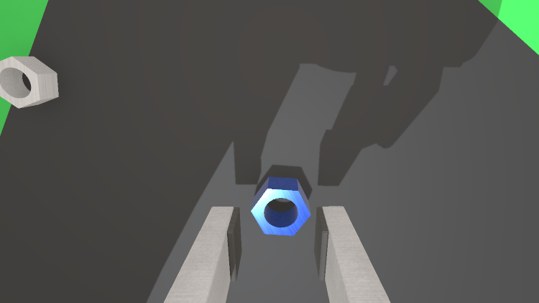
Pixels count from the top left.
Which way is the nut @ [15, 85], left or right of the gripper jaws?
left

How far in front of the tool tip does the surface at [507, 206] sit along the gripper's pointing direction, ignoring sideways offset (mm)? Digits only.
30

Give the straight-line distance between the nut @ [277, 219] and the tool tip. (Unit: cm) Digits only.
2.8

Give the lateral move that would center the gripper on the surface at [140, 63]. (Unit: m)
left 0.062

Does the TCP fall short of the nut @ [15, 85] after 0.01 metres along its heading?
Yes.

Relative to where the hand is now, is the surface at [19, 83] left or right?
left

